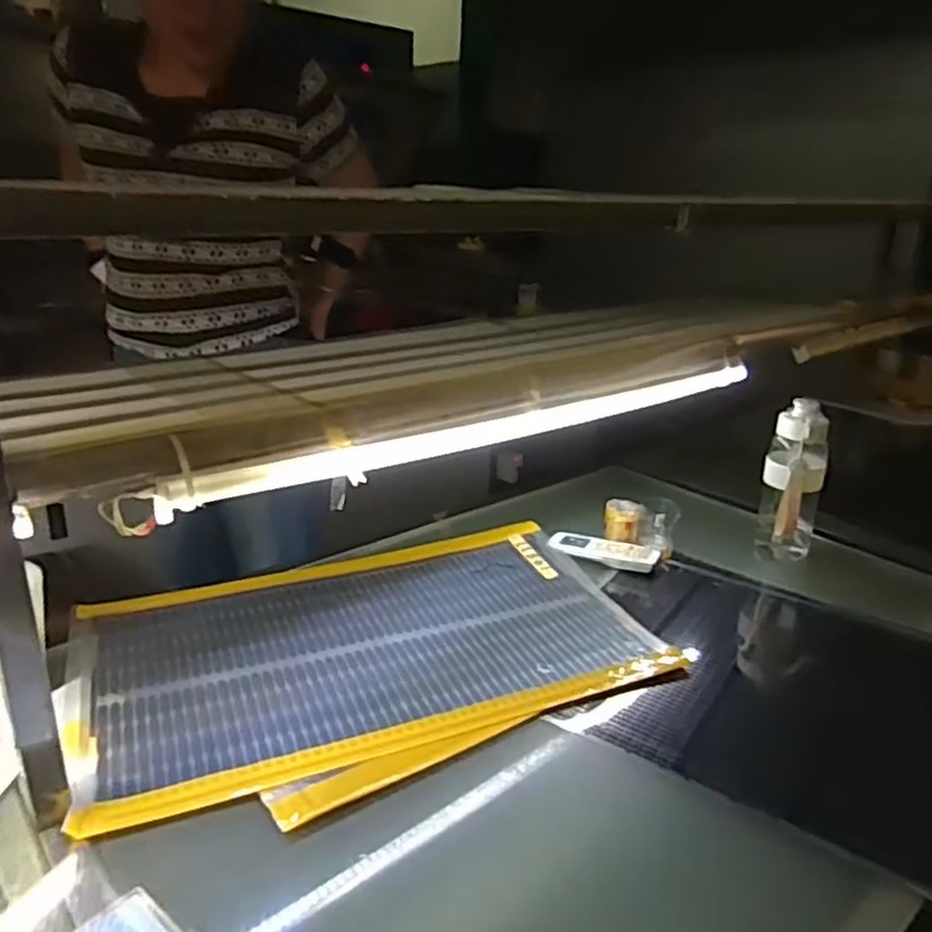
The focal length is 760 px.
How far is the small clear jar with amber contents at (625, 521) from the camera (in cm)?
112.1
